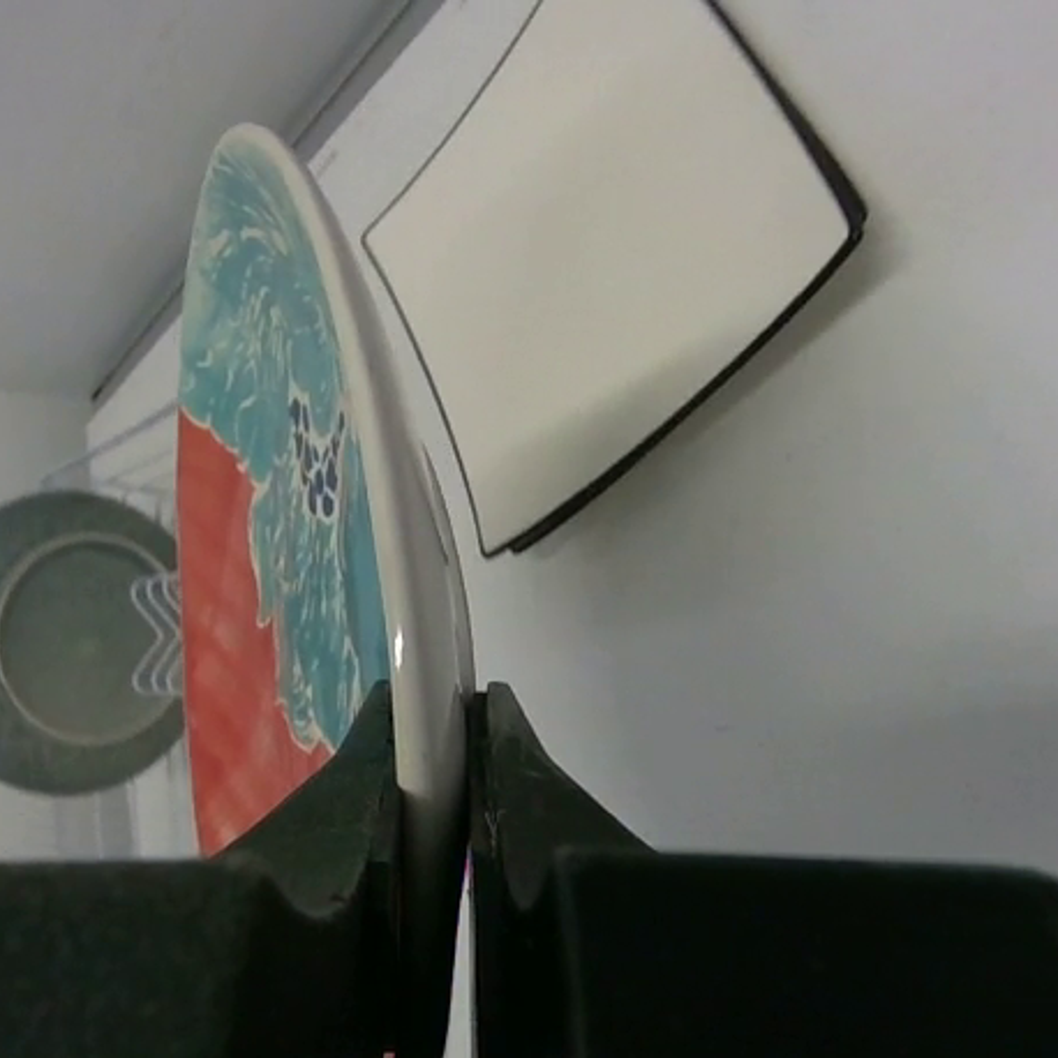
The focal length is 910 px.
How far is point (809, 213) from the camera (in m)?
0.313
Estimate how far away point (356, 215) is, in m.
0.587
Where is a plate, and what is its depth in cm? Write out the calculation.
Position in the image: (28, 636)
Edges: (37, 495), (49, 791)
Span in the image = √((49 - 37)² + (791 - 495)²) = 296 px
Real span ≈ 19.8 cm
Distance from the camera = focal length × real span / span in the image = 910 × 19.8 / 296 = 60.9 cm
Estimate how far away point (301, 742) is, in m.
0.230
